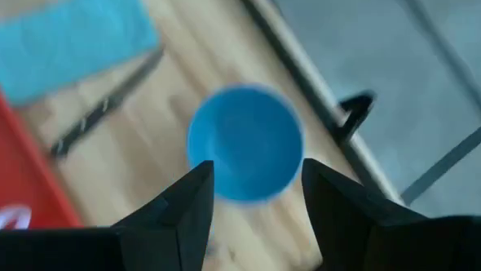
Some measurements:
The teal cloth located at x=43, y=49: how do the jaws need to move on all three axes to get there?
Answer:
left by 0.276 metres; up by 0.026 metres; forward by 0.285 metres
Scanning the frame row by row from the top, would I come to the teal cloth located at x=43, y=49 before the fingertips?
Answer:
yes
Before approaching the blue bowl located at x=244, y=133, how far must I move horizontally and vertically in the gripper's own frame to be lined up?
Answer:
right by 0.008 metres; down by 0.094 metres
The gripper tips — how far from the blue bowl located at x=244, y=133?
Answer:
around 0.284 metres
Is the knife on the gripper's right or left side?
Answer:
left
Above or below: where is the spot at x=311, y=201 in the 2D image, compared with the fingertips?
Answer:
below
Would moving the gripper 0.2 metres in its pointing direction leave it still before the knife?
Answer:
yes
